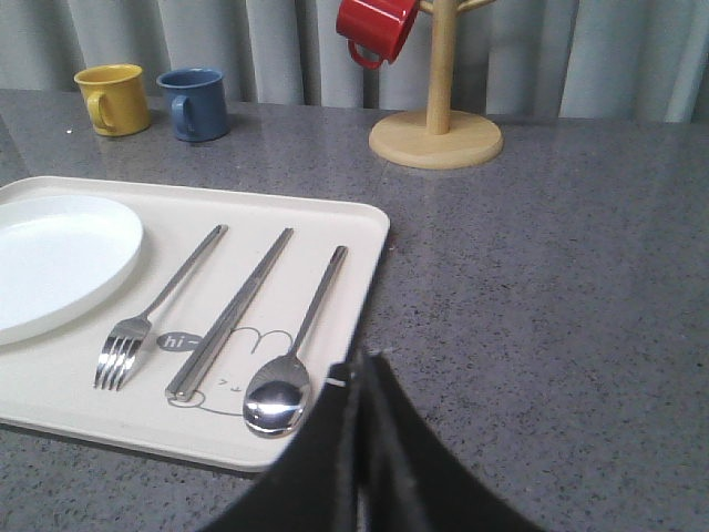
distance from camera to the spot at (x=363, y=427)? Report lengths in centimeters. Approx. 9.0 cm
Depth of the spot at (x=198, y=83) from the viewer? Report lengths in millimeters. Approx. 656 mm
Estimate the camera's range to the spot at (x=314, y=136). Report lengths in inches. Approx. 25.2 in
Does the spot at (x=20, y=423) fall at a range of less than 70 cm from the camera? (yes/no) Yes
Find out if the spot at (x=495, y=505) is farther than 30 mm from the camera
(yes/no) Yes
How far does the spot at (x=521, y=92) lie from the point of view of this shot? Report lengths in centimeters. Approx. 67.4 cm
